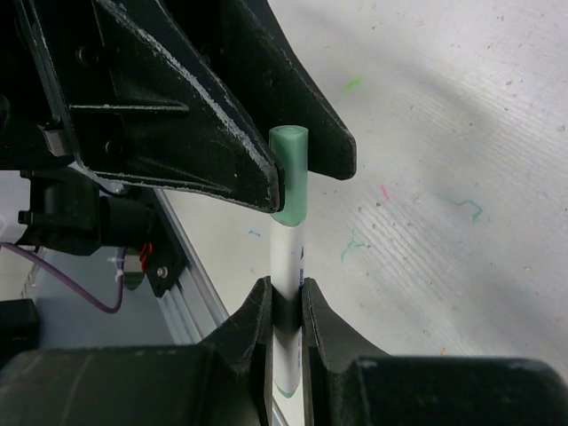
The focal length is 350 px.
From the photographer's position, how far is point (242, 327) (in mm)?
93

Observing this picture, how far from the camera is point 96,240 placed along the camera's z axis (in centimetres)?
38.8

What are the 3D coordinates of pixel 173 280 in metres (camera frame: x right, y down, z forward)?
(-0.140, 0.074, 0.414)

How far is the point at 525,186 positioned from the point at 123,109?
0.210m

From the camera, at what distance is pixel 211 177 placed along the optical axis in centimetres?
10.0

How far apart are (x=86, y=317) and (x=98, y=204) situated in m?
0.299

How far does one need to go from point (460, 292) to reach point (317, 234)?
0.119 metres

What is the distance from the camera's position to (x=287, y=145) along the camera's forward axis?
10.2 centimetres

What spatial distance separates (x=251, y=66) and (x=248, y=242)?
24.5cm

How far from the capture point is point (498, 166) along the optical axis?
0.691 feet

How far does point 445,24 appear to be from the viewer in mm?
241

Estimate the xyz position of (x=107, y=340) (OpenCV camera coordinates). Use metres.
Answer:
(-0.280, 0.186, 0.528)

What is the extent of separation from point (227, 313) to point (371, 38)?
0.935 ft

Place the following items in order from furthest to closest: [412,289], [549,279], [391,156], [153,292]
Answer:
[153,292], [391,156], [412,289], [549,279]

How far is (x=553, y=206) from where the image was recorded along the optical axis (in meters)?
0.191

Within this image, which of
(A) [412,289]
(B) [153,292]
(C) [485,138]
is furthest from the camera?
(B) [153,292]

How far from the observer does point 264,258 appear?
33.1cm

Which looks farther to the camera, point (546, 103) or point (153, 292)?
point (153, 292)

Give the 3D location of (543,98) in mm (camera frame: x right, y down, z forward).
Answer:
(145, -69, 199)

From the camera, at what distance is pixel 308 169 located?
0.115 meters

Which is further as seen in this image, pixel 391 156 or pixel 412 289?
pixel 391 156

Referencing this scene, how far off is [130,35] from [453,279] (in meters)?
0.213

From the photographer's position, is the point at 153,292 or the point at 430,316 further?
the point at 153,292
